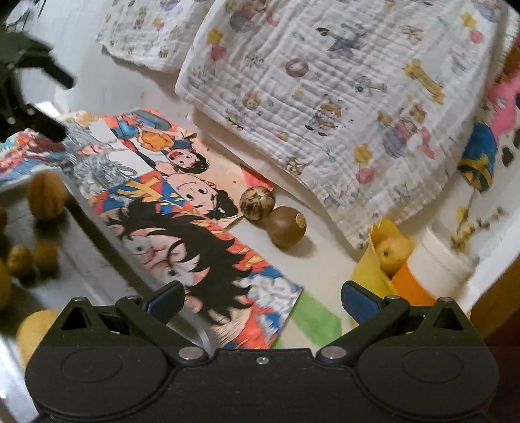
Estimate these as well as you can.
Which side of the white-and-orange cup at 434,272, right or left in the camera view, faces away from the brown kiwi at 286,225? Right.
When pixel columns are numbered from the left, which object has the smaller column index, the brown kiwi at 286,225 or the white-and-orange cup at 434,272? The brown kiwi.
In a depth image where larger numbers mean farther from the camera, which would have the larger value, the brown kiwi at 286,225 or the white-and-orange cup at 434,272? The brown kiwi.
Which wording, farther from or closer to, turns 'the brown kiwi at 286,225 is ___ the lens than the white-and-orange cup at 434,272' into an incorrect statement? Closer to.
